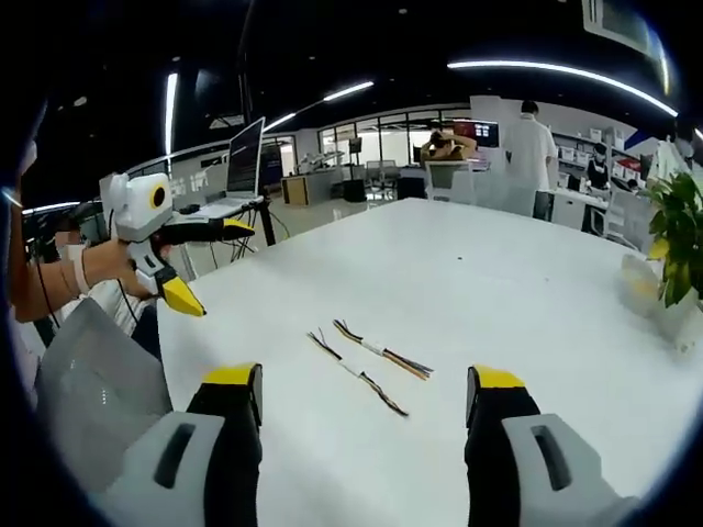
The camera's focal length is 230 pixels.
1. Camera distance of the surface at <455, 342>? In cm, please.
28.0
2. Which object has the greater depth, the surface at <488, 366> or the surface at <353, 122>?
surface at <353, 122>
3. camera to the surface at <490, 271> distance pls
In cm, please.
43.5
4. Tell me the distance between the surface at <490, 271> and the surface at <382, 367>. In cm, please.
32.7
5. How far do you reckon the surface at <455, 342> is from the surface at <255, 289>? In cm, please.
39.1
6. I'd like the distance from the camera to the surface at <382, 367>. In cm, please.
25.9
